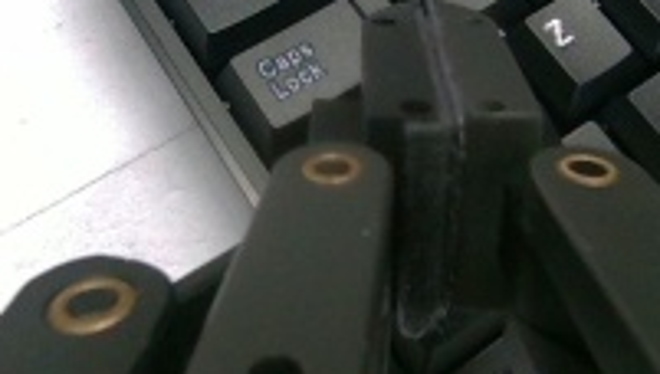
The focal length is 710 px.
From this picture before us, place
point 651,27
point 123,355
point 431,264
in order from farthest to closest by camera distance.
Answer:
point 651,27 > point 431,264 > point 123,355

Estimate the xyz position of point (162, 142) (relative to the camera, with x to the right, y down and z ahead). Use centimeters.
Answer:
(-2.9, -0.8, 12.6)

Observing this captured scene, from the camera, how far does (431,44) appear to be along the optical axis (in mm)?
88

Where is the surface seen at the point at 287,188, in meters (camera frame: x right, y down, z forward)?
(-0.004, 0.000, 0.072)

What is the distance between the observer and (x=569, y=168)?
7.4 cm

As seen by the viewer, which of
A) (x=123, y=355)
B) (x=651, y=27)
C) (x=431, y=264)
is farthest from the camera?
(x=651, y=27)

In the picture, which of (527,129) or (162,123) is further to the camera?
(162,123)

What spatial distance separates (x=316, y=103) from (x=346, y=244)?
3.2cm

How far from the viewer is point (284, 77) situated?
10.5 centimetres

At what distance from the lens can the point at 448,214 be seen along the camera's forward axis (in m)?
0.08

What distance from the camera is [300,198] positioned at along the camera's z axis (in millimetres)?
70

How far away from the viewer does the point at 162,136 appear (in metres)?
0.13

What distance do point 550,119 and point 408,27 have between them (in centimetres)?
3.2

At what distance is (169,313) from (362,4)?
0.218ft

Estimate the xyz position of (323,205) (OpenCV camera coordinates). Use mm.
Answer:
(-1, 2, 69)

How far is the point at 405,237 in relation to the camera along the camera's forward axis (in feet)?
0.27

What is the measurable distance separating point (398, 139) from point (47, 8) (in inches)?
3.51

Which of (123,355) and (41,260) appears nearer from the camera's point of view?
(123,355)

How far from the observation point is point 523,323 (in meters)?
0.08

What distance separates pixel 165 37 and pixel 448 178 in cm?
5.8

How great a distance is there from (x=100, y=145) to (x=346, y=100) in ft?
0.18

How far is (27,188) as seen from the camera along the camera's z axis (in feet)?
0.40

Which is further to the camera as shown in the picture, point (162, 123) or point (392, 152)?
point (162, 123)
